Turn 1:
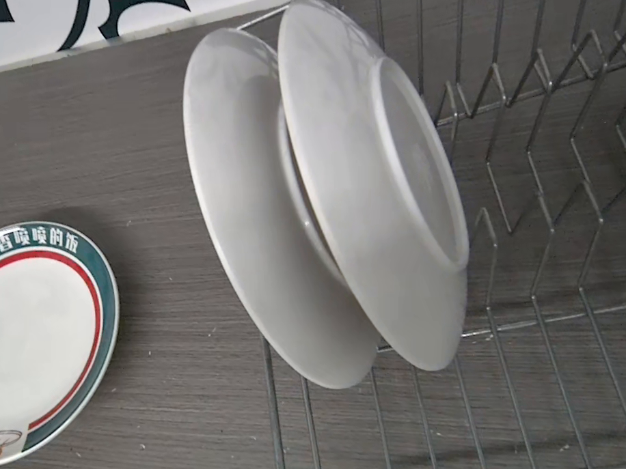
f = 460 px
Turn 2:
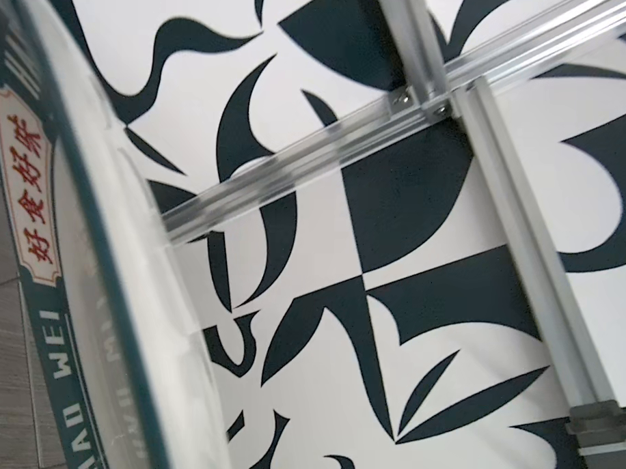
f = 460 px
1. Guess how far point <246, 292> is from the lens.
55.3 cm
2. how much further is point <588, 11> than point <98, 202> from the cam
41.3 cm
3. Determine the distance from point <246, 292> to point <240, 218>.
9.7 cm
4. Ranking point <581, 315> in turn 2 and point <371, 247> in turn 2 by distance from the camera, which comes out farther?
Point <371, 247> in turn 2
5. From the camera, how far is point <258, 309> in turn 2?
53.7 cm
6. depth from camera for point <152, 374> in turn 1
35.4 cm
